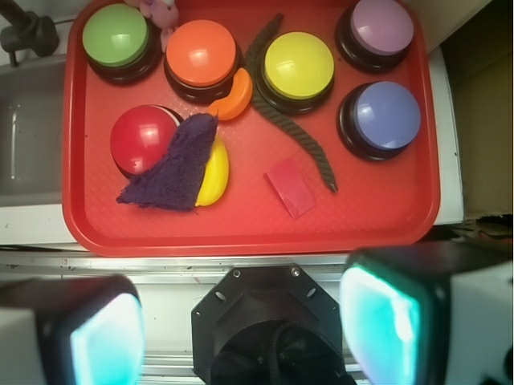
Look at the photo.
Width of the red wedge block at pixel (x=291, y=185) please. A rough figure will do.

Just about 3 cm.

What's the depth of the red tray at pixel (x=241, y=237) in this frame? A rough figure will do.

It's roughly 29 cm from the lens.

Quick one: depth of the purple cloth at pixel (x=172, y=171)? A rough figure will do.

Estimated at 25 cm.

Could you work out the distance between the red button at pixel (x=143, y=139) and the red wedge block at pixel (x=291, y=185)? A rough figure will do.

Somewhere around 16 cm.

